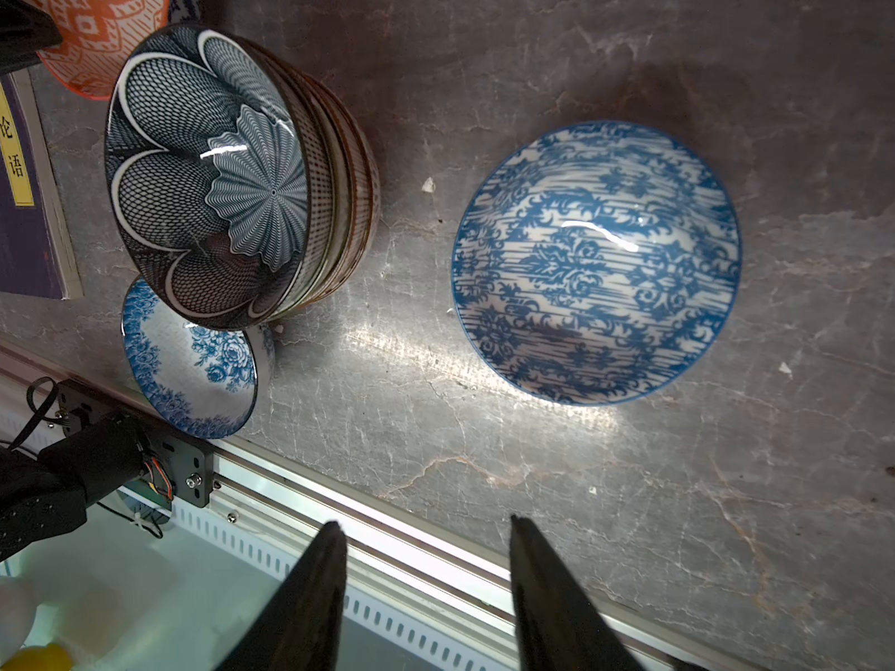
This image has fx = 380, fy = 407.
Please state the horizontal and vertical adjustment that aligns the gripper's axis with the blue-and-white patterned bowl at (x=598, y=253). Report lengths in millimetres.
95 millimeters to the right / 31 millimeters up
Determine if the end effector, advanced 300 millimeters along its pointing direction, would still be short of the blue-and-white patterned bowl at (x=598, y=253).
nope
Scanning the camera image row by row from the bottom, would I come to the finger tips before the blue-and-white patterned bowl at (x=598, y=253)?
yep
